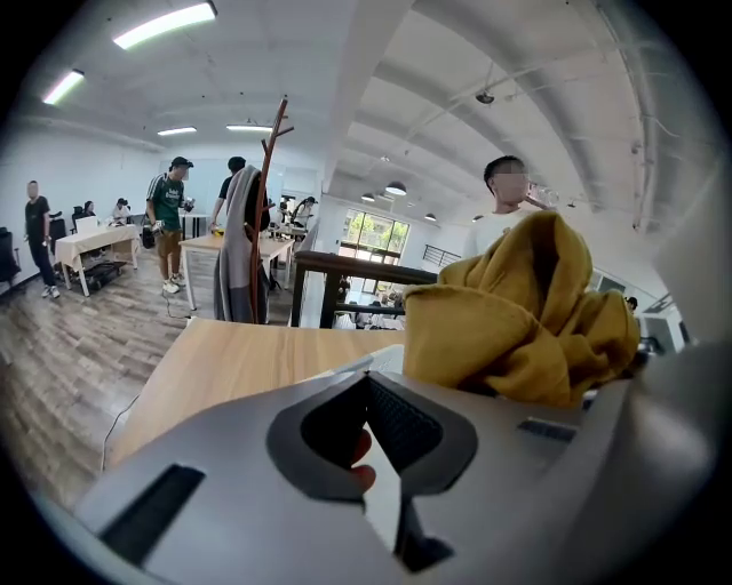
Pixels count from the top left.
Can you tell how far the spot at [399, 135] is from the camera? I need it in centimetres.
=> about 278.0cm
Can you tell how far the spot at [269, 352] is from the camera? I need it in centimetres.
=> about 45.1cm
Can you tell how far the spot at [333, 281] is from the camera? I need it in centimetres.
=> about 70.1cm
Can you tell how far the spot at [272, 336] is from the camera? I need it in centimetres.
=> about 51.8cm
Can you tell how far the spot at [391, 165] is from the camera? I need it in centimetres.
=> about 411.6cm
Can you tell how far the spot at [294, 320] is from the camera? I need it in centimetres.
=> about 72.9cm
